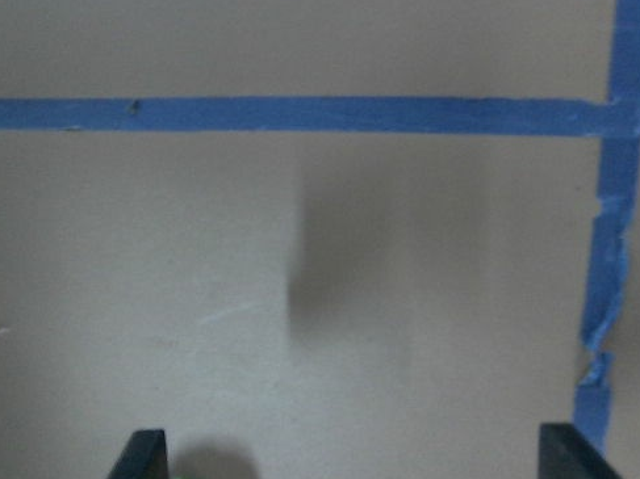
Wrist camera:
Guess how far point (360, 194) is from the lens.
~17 cm.
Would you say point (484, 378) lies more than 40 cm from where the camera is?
No.
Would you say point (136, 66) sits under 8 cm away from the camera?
No.
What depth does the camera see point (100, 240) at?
~19 cm.
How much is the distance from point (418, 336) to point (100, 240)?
~10 cm.
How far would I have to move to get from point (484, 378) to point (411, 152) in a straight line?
~7 cm.
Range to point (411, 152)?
~17 cm.
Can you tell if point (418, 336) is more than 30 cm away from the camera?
No.
